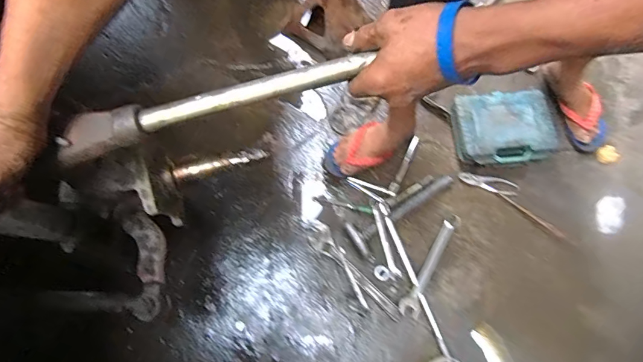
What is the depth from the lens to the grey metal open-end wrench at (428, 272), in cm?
99.2
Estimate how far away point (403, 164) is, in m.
1.060
